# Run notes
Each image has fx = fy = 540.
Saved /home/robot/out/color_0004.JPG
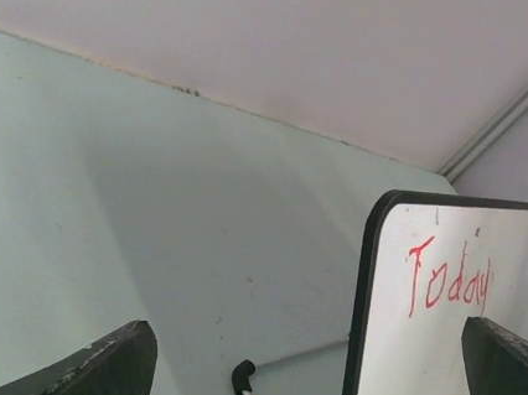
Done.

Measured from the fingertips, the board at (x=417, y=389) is 15 cm away.
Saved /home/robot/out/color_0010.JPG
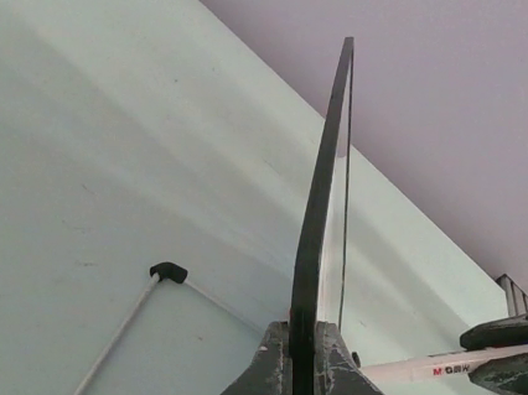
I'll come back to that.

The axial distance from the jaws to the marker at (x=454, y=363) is 3 cm.
